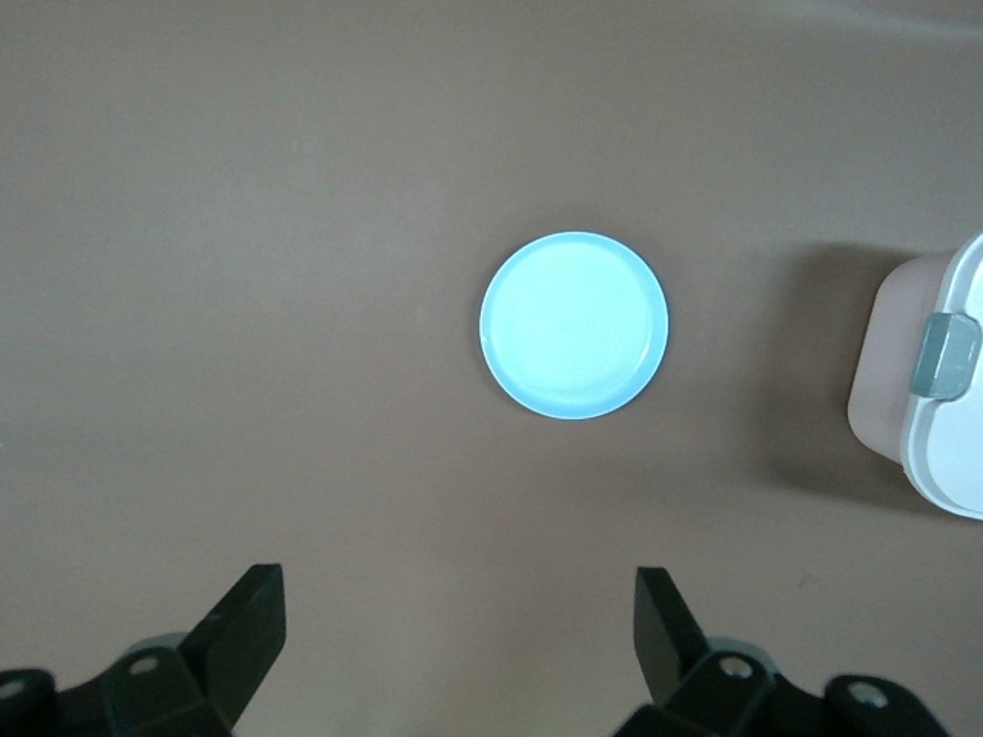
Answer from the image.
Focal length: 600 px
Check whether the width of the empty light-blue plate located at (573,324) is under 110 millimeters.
No.
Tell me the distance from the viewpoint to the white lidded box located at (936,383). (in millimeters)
447 millimeters.
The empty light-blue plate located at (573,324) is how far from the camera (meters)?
0.60 meters.
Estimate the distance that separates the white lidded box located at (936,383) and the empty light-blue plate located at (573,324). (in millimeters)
305 millimeters.
